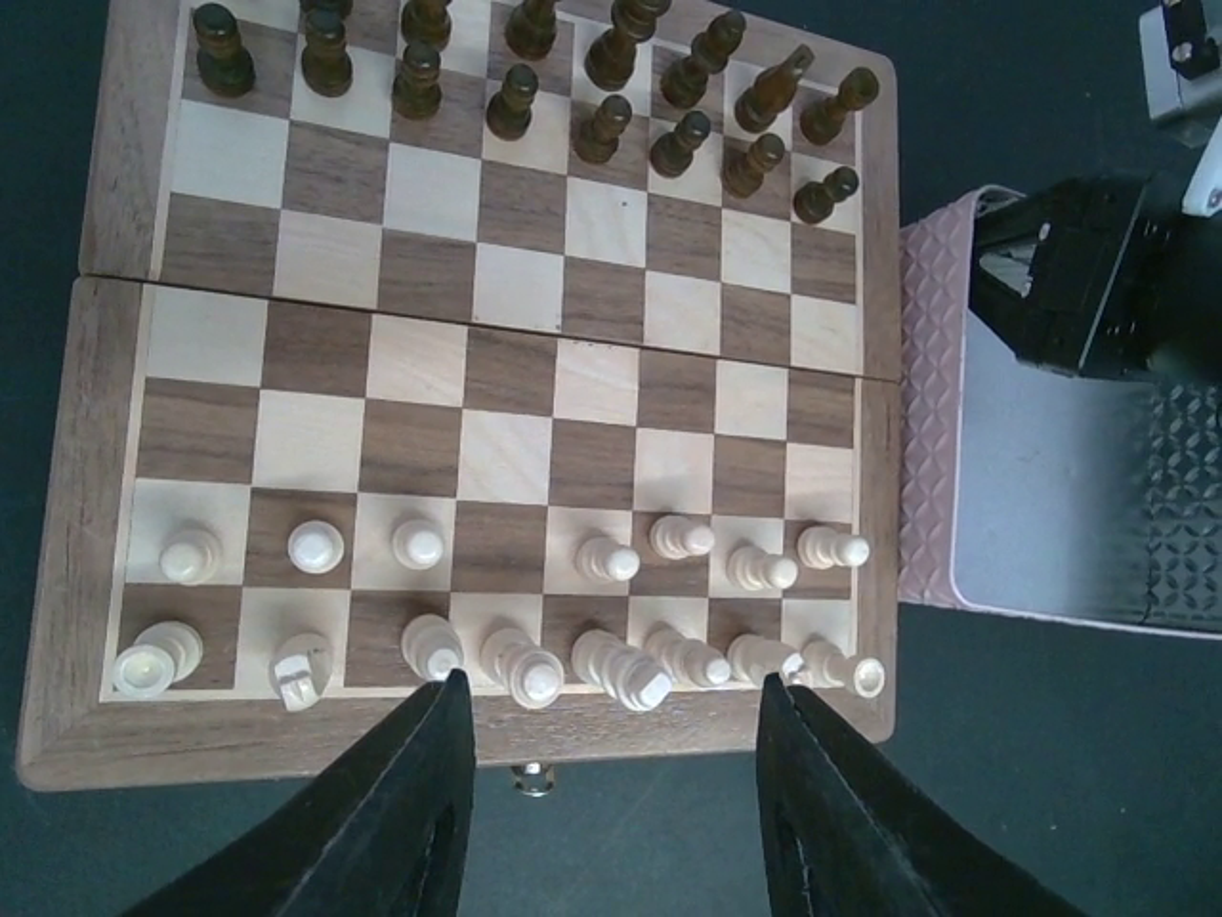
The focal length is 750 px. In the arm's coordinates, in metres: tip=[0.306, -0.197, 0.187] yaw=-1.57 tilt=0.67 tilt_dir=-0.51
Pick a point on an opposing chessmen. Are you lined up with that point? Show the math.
Opposing chessmen: pixel (226, 65)
Spot straight below the gripper: (456, 626)
Error right in the image ≈ -0.072 m
Error up in the image ≈ 0.164 m
Image right, in the arm's axes = (cos(yaw), sin(yaw)) = (cos(-1.57), sin(-1.57)) = (0.001, -1.000)
Image up, in the arm's axes = (-sin(yaw), cos(yaw)) = (1.000, 0.001)
Move = error right × image right + error up × image up = -0.072 × (0.001, -1.000) + 0.164 × (1.000, 0.001) = (0.164, 0.072) m
New position = tip + move = (0.306, -0.197) + (0.164, 0.072) = (0.470, -0.125) m
Distance to move = √(0.164² + 0.072²) = 0.179 m
Lined up (within 0.02 m)? 0.179 ≥ 0.02, so no
